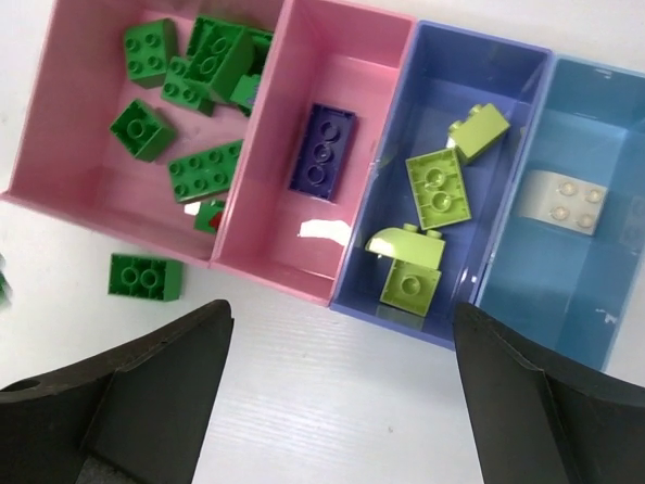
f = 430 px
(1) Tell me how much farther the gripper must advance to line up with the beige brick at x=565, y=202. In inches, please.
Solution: roughly 4.6 in
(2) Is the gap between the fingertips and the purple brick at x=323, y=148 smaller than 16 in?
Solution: yes
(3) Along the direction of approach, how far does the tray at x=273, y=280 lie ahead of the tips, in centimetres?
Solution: roughly 6.7 cm
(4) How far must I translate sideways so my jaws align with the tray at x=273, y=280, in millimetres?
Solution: left 43 mm
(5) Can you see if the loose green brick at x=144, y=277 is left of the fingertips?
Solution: yes
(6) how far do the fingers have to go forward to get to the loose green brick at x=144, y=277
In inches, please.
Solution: roughly 4.2 in
